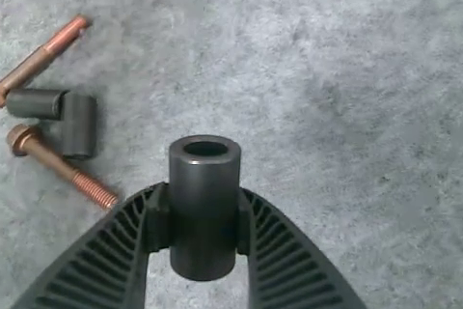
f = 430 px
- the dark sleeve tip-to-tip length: 0.041 meters
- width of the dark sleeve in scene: 0.018 meters
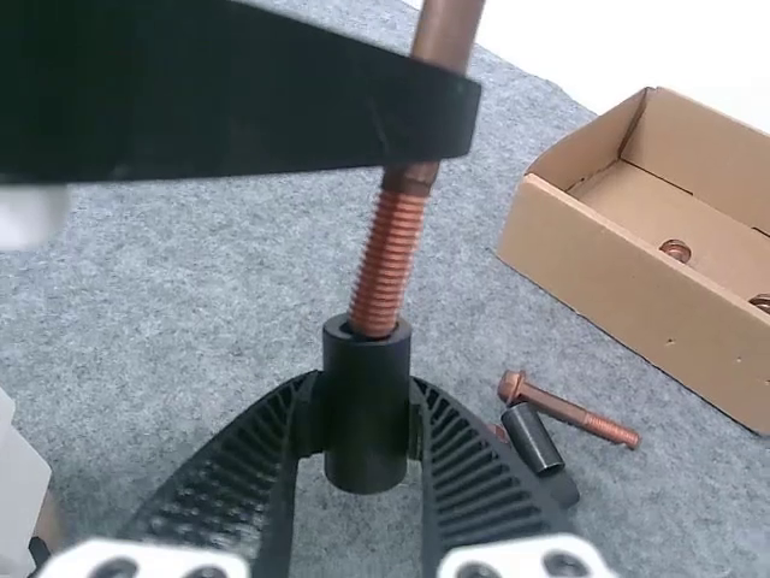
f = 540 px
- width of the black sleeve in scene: 0.022 meters
